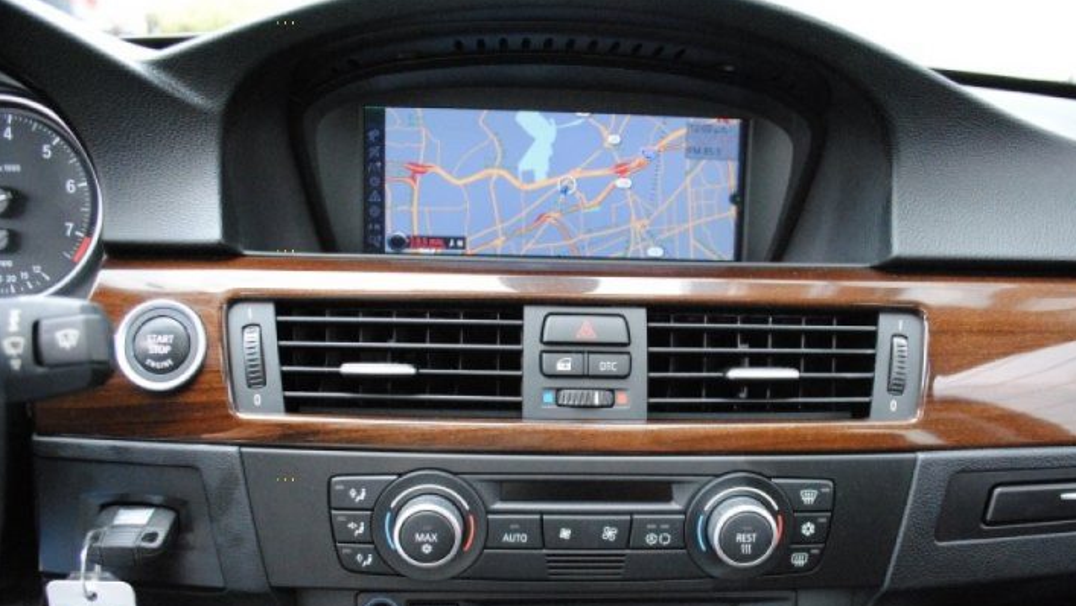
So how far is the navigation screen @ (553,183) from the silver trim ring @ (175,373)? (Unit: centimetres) That's roughly 23.0 cm.
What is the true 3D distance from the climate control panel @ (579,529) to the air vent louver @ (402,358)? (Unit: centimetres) ~12.4 cm
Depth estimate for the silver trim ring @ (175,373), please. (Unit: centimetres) Approximately 58.3 cm.
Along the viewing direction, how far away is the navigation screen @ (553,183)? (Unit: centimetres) I'd estimate 66.1 cm.
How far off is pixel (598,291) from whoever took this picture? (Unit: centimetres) Roughly 58.6 cm from the viewpoint.
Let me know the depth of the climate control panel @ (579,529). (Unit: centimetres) Somewhere near 59.2 cm.
